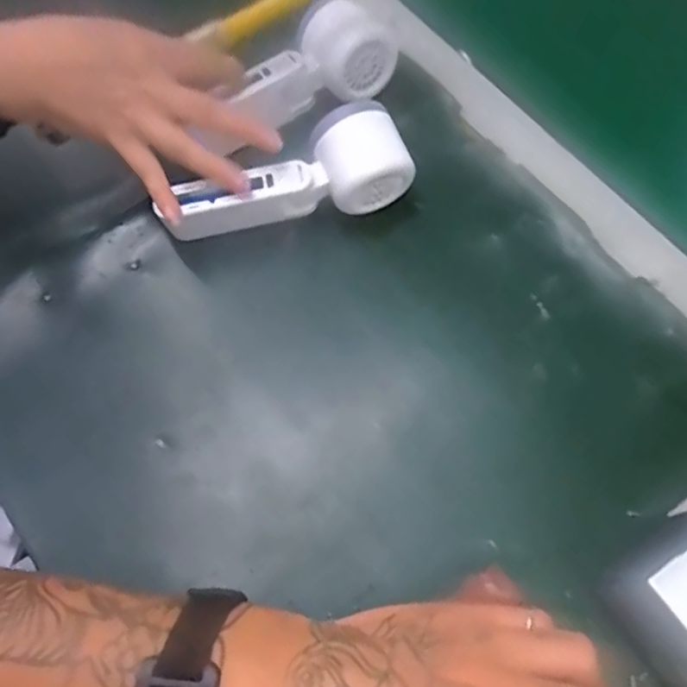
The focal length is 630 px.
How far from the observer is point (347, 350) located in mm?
396

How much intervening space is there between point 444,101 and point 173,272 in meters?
0.23

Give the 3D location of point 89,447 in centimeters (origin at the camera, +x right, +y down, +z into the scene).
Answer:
(-15.8, 6.5, 39.4)

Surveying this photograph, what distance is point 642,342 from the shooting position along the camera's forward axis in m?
0.39

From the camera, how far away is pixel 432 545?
35.4 centimetres

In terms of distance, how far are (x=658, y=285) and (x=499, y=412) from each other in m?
0.14

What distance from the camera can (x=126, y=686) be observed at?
26.4cm

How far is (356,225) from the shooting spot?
0.44 metres

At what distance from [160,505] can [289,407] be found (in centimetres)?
9.4

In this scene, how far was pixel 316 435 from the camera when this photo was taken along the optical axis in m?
0.37

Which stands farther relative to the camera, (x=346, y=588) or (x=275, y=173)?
(x=275, y=173)

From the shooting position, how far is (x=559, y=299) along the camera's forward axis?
41.2cm

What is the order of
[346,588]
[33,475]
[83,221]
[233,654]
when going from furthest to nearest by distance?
1. [83,221]
2. [33,475]
3. [346,588]
4. [233,654]

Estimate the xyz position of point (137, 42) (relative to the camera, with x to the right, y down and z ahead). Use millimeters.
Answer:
(-117, -171, 360)

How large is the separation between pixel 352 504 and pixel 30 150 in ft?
0.99

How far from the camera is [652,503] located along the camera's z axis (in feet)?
1.19

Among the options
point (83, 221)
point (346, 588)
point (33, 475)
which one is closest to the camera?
point (346, 588)

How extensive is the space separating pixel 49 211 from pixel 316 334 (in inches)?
7.89

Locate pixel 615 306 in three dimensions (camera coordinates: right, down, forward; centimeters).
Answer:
(17.3, -2.3, 40.1)

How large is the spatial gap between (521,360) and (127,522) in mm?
258

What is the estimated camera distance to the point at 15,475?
1.261 feet

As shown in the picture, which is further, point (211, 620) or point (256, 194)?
point (256, 194)

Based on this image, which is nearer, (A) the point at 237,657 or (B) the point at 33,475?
(A) the point at 237,657
